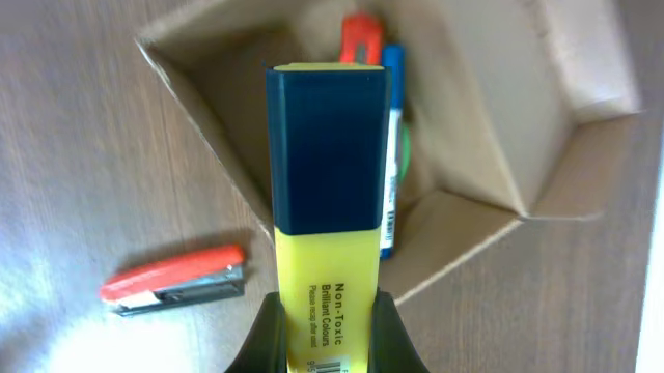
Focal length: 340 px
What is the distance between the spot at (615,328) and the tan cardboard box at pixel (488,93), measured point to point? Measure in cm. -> The distance is about 37.7 cm.
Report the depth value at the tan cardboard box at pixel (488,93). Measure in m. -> 0.206 m or so.
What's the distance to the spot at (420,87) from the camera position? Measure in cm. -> 23.8 cm or so.
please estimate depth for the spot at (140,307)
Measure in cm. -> Maybe 25.4 cm.
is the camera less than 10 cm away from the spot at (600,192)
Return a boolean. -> false
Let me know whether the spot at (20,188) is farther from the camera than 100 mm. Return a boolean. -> true
